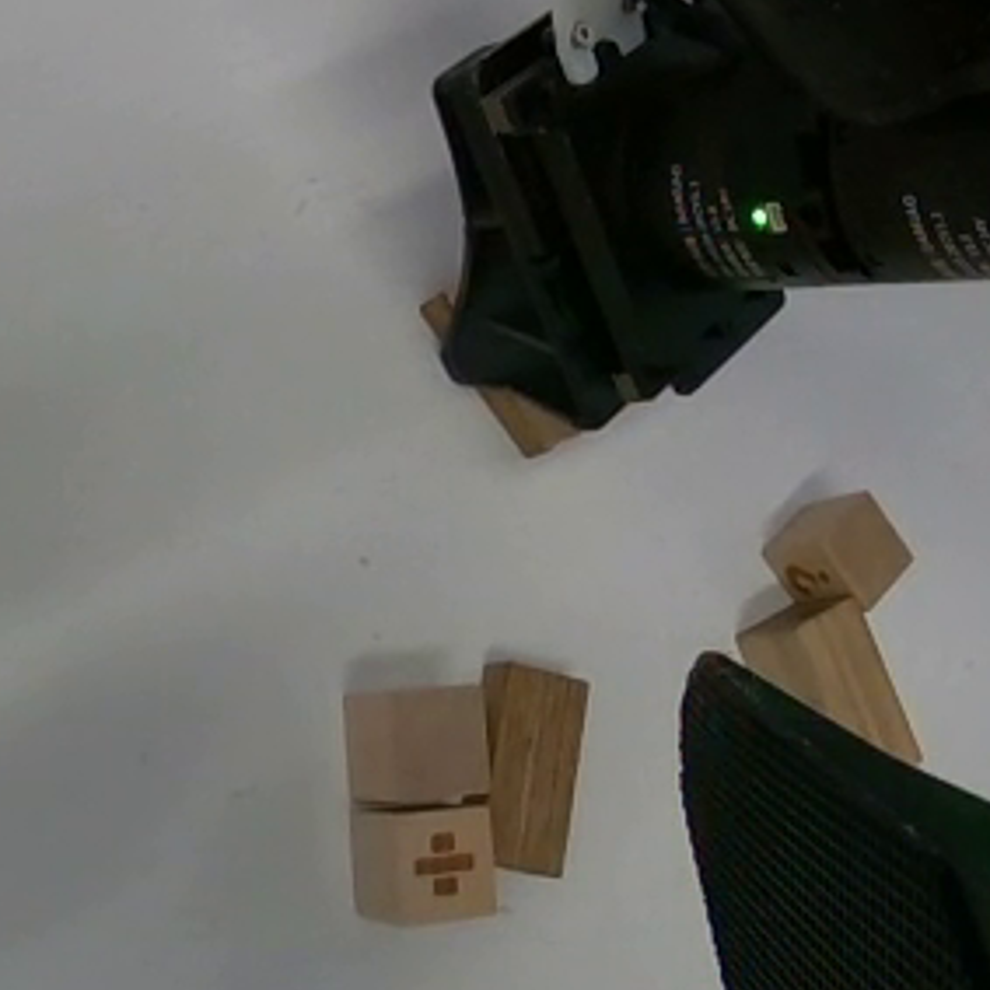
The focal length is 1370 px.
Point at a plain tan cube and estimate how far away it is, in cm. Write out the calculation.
Location: (425, 869)
Edges: (356, 868), (496, 864)
Size in pixels = √((496 − 356)² + (868 − 864)²) = 140 px
Physical size ≈ 3.9 cm
Distance from the camera = focal length × physical size / size in pixels = 1370 × 3.9 / 140 = 38.2 cm
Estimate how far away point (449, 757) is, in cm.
37.9
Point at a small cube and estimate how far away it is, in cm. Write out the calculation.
Location: (837, 550)
Edges: (800, 595), (884, 511)
Size in pixels = √((884 − 800)² + (595 − 511)²) = 119 px
Physical size ≈ 3.9 cm
Distance from the camera = focal length × physical size / size in pixels = 1370 × 3.9 / 119 = 44.9 cm
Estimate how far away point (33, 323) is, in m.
0.381
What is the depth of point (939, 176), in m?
0.265
